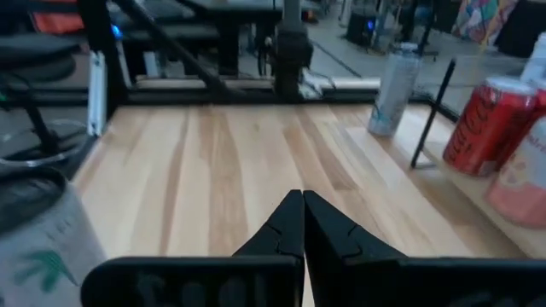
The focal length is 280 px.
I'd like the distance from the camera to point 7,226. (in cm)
13 centimeters
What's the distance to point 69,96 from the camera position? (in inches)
22 inches
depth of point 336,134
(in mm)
540 millimeters
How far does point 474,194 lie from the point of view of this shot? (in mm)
350 millimeters
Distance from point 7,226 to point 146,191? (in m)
0.25 meters
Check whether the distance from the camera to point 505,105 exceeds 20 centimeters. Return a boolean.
true
